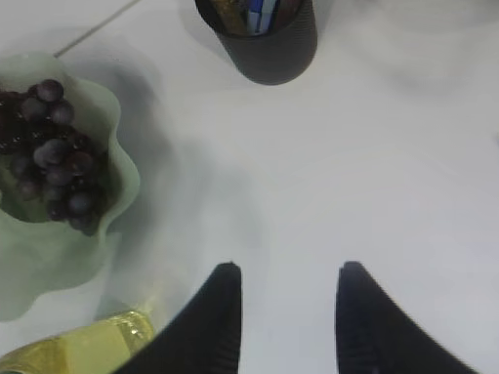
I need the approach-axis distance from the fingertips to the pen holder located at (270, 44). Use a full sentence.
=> The gripper's remaining advance to be level with the pen holder located at (270, 44) is 0.252 m.
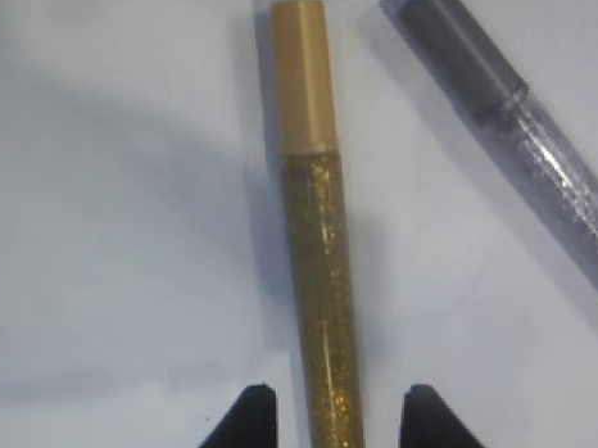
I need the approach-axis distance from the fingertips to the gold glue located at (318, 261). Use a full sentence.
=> The gripper's remaining advance to be level with the gold glue located at (318, 261) is 0.038 m.
